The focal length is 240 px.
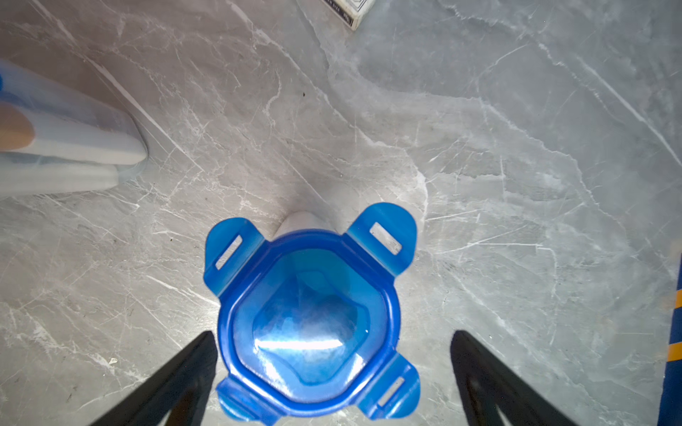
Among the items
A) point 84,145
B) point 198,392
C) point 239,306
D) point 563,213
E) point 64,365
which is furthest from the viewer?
point 563,213

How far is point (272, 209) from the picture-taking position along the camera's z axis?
0.25 metres

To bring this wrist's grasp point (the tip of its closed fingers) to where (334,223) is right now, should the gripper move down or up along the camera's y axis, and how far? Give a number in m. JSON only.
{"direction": "up", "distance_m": 0.034}

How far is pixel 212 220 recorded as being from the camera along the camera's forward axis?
0.807 feet

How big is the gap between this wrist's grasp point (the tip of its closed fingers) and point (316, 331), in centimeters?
2.1

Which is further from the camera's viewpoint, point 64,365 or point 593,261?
point 593,261

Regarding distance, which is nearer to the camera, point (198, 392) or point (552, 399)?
point (198, 392)

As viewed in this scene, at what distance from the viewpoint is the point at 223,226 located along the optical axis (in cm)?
11.4

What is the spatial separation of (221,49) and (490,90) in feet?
0.95

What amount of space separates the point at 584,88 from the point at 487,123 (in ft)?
0.43

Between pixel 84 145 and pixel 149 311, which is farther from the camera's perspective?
pixel 149 311

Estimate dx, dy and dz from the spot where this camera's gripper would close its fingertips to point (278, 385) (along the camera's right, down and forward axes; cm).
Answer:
(-2.7, 2.9, 2.0)

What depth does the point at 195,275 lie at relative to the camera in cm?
24.9

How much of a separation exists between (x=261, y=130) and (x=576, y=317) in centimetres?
45.2

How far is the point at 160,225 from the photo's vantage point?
9.45 inches

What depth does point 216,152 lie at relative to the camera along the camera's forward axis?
0.791 feet

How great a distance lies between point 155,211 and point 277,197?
0.12 metres

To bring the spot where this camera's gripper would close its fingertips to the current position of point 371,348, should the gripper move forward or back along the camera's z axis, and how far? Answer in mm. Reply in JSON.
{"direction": "forward", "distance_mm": 24}

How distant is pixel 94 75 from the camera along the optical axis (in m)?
0.22

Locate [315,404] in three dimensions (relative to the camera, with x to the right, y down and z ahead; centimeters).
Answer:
(-0.9, 9.0, 11.7)

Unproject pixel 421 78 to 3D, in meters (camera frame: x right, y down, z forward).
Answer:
(0.096, -0.131, 0.261)

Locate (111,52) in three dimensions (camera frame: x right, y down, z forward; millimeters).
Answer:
(-207, -135, 221)

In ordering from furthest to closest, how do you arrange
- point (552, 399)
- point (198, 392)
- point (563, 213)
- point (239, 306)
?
point (552, 399), point (563, 213), point (239, 306), point (198, 392)

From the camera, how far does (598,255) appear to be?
0.31m

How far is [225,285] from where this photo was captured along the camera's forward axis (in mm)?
111

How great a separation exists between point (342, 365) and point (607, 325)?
0.43 meters

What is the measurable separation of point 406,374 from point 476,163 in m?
0.24
